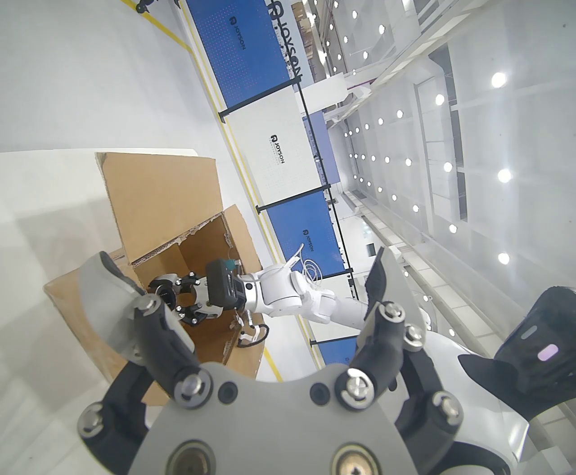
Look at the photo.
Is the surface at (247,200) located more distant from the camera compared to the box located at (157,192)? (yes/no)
Yes.
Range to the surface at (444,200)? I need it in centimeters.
522.5
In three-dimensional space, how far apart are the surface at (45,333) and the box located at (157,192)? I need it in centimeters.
23.9
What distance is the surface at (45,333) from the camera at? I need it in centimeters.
26.1
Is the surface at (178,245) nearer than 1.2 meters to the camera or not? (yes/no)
Yes.
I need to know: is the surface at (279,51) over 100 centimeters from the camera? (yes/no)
Yes.
